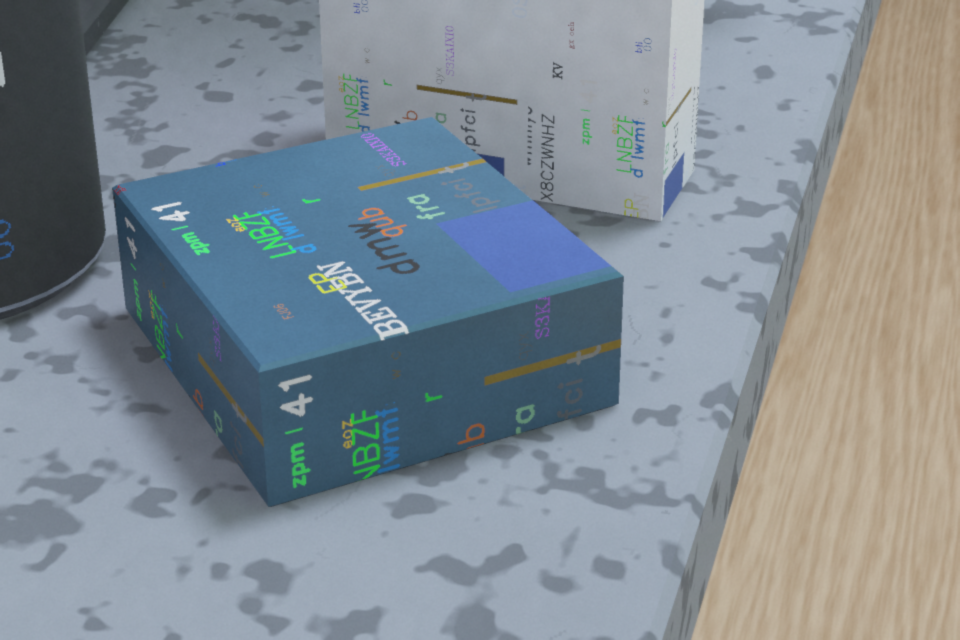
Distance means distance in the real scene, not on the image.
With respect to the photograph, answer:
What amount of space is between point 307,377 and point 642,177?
0.12 metres

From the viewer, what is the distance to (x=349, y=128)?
1.444 feet

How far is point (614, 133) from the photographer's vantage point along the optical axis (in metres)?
0.42

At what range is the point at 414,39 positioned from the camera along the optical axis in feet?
1.39

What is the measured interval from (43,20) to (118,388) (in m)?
0.07

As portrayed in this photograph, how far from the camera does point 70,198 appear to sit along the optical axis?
38.6 centimetres

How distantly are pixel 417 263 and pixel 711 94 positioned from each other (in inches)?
6.33

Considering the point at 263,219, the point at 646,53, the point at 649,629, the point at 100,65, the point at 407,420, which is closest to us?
the point at 649,629

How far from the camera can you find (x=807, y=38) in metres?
0.52

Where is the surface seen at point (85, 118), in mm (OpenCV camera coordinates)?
(-80, -41, 389)

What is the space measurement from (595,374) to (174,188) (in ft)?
0.30

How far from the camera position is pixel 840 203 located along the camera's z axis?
207.9 centimetres

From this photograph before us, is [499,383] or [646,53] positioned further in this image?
[646,53]

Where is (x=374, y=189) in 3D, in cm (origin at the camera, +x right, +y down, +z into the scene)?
(-2.1, -2.6, 37.3)

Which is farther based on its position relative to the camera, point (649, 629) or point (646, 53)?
point (646, 53)

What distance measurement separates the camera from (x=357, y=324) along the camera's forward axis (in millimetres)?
329

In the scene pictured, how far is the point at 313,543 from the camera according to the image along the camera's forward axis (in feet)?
1.06
